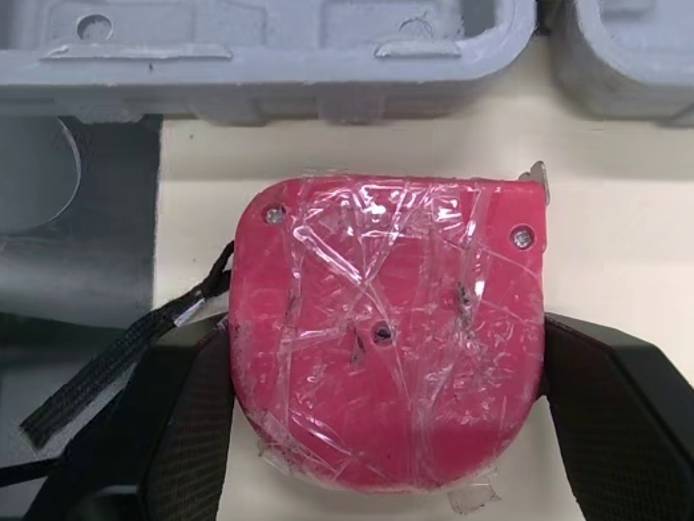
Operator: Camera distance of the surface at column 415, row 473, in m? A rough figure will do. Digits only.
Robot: 0.09
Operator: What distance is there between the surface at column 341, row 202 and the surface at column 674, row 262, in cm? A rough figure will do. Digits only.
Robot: 7
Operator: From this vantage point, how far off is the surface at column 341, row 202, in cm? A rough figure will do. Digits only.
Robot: 9
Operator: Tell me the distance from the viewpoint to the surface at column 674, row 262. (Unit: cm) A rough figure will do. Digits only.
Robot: 11
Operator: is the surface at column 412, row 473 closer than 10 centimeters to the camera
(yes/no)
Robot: yes
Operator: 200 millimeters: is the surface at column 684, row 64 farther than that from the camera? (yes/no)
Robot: no
